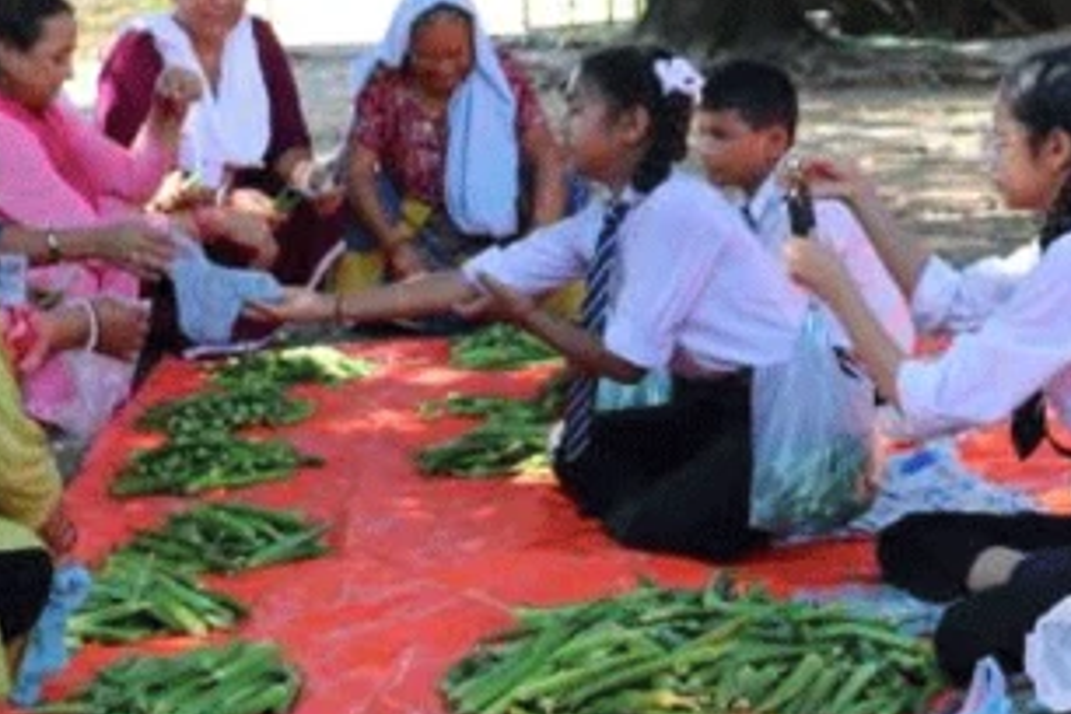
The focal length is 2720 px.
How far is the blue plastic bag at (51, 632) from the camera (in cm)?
528.3
